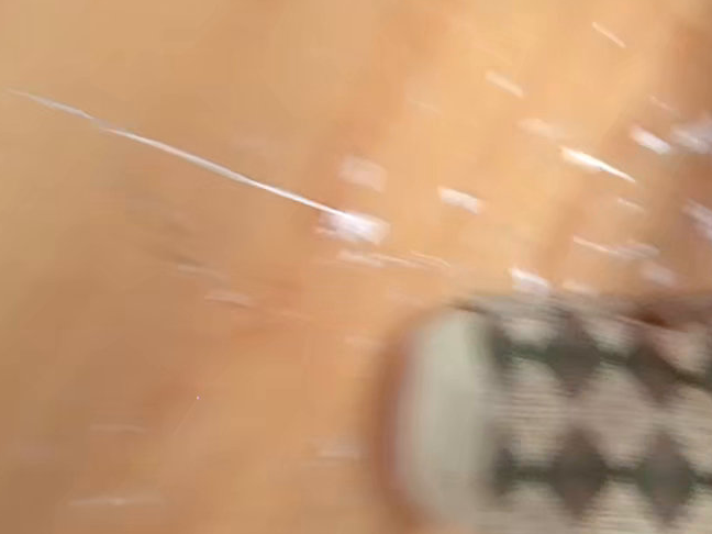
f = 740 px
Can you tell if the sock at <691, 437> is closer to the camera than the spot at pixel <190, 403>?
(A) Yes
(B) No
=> A
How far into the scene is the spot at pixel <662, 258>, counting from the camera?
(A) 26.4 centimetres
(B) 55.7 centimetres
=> A
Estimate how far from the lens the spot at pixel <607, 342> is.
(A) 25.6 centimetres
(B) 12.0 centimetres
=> A
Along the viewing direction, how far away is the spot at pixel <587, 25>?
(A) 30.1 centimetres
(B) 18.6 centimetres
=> A
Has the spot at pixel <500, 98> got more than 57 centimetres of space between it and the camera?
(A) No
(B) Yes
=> A
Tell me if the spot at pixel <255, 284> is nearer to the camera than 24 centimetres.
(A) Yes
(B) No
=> B
